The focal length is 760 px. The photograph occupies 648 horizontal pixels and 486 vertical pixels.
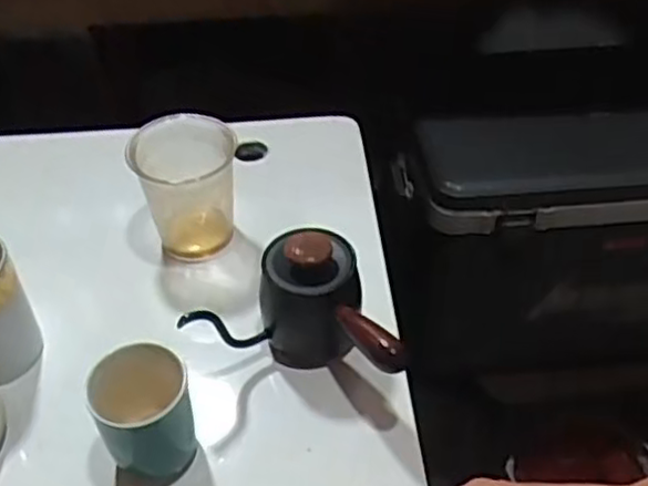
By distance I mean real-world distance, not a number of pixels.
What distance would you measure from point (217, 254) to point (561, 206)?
1.512ft

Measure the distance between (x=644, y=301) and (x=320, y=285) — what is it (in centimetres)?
69.2

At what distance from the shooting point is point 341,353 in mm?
596

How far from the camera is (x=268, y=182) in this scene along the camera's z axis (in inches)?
30.92

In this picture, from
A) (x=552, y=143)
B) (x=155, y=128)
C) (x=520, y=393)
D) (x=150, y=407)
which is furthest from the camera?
(x=520, y=393)

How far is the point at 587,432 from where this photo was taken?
1269 mm

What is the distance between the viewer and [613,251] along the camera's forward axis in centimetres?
97.7

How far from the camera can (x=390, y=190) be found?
1.023 m

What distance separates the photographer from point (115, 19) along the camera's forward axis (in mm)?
862

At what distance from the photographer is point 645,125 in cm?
103.4

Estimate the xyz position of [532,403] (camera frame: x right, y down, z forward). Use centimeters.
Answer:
(32.9, 25.4, 120.7)

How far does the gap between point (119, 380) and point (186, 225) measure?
0.203 metres

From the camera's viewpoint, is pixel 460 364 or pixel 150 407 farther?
pixel 460 364

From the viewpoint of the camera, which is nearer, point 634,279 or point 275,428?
point 275,428

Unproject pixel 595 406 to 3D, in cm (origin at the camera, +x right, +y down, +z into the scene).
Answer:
(43.6, 26.3, 122.8)

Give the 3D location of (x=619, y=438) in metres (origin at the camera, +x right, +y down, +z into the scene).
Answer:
(0.496, 0.329, 1.285)

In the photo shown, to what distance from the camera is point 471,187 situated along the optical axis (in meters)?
0.909

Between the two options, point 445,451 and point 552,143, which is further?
point 445,451

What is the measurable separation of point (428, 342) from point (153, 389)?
630 mm

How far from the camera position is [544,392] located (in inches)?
47.12

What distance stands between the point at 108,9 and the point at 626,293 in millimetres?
764

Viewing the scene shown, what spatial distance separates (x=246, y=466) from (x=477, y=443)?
815 mm

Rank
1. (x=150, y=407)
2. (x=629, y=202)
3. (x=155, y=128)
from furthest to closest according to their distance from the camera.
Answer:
(x=629, y=202)
(x=155, y=128)
(x=150, y=407)
